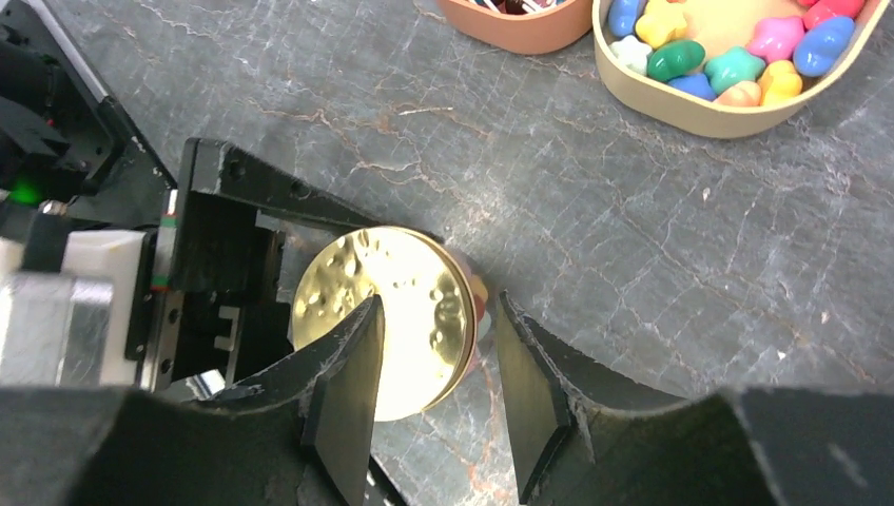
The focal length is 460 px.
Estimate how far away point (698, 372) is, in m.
0.212
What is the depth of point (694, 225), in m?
0.218
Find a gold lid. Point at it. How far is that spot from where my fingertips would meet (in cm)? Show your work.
Where the fingertips would meet: at (439, 306), depth: about 15.0 cm
Gold lid: at (383, 260), depth: about 19.2 cm
Ahead = object depth - fingertip depth = 19.2 - 15.0 = 4.2 cm
Right of the fingertips: about -2.4 cm
Down from the fingertips: about -1.4 cm
Straight-line distance = sqrt(ahead^2 + right^2 + down^2) = sqrt(4.2^2 + (-2.4)^2 + (-1.4)^2) = 5.0 cm
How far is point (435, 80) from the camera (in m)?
0.268
